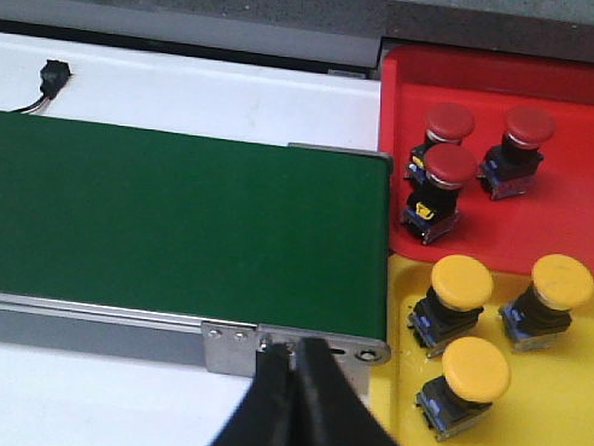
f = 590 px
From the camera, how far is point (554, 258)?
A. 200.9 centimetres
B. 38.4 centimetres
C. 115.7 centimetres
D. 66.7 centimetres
B

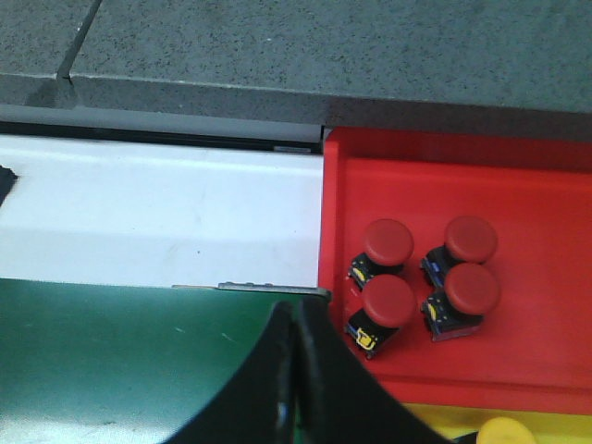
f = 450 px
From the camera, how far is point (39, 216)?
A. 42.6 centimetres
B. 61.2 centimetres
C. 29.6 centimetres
A

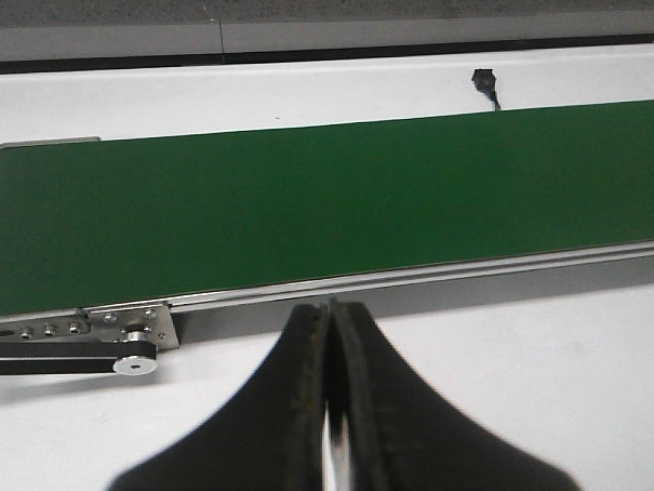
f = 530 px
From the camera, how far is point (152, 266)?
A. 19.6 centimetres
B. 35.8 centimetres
B

